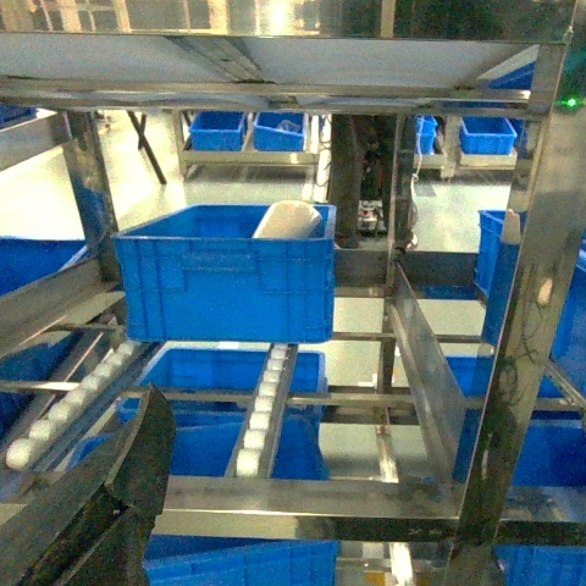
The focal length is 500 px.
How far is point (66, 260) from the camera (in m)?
1.178
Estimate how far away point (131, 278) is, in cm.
71.6
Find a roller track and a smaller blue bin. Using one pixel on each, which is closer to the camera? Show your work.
Roller track: at (263, 414), depth ≈ 57.8 cm
Smaller blue bin: at (226, 286), depth ≈ 71.4 cm
Depths: 57.8 < 71.4
Closer: roller track
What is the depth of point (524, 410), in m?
0.371
